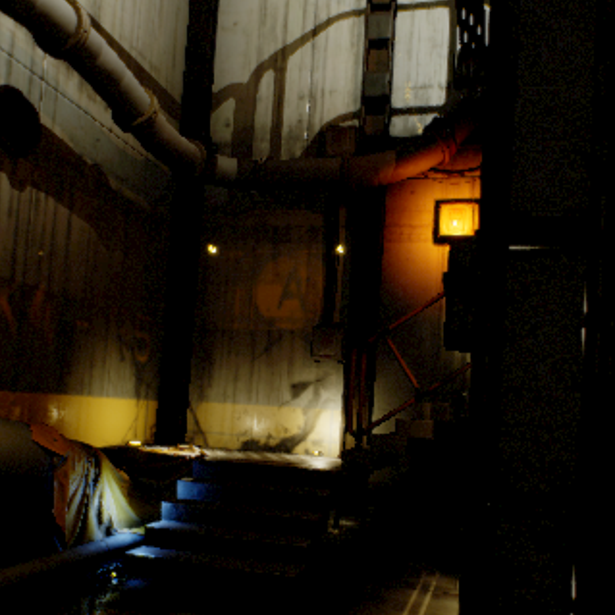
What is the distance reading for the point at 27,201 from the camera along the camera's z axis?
835 centimetres

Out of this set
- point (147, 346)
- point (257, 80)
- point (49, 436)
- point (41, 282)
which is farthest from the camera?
point (257, 80)

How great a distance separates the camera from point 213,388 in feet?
36.5

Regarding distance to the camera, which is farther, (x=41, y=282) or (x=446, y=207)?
(x=446, y=207)

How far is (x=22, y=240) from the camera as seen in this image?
8228 millimetres

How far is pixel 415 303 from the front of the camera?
10.3 meters

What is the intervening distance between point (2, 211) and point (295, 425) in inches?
212

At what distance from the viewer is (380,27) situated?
36.5 feet

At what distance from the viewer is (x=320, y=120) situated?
37.5 feet

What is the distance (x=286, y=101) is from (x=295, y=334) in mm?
4258

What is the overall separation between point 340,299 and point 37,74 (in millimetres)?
5356

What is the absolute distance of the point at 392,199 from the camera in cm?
1075

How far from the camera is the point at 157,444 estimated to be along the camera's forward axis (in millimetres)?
10789

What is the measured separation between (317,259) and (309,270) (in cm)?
24

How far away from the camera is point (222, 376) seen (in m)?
11.1

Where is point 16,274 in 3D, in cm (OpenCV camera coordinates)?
(-363, -36, 811)

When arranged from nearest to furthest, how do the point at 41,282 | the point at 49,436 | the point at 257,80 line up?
the point at 49,436
the point at 41,282
the point at 257,80

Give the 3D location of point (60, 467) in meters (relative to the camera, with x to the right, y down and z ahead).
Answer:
(-2.76, 1.83, 6.96)

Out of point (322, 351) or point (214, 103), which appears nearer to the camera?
point (322, 351)

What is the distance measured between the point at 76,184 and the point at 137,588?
18.7ft

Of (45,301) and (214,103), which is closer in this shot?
(45,301)

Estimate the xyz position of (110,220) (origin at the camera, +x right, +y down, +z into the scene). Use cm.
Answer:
(-301, -128, 998)

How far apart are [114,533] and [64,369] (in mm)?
2620
